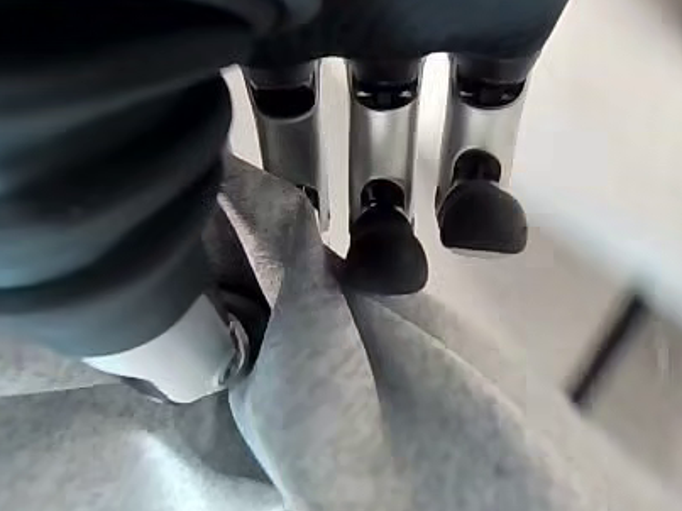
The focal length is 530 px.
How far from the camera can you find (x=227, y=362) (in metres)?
0.095

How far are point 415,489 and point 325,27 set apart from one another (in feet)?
0.258

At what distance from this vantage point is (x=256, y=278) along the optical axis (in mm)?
108

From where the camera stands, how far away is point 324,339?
0.099 metres

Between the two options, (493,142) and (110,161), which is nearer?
(110,161)

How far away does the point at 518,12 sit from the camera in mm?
78

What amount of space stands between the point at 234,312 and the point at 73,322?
3.4 centimetres

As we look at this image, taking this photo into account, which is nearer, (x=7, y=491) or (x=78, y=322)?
(x=78, y=322)

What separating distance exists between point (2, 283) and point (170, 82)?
3.1 cm

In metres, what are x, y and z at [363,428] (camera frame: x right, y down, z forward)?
(0.004, 0.031, 0.096)

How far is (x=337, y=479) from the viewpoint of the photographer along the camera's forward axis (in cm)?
9.2

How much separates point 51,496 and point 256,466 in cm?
3.8

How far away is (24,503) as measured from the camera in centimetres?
10.2

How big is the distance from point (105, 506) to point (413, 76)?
10.6 cm

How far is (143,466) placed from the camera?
10.9cm

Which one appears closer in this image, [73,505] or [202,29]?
[202,29]

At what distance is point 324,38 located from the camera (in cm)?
8.0

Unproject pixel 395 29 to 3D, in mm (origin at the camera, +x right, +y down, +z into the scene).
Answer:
(8, -34, 79)

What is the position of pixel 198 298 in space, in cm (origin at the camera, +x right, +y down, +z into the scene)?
(-2.2, 0.7, 8.4)

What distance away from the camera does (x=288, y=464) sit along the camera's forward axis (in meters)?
0.091
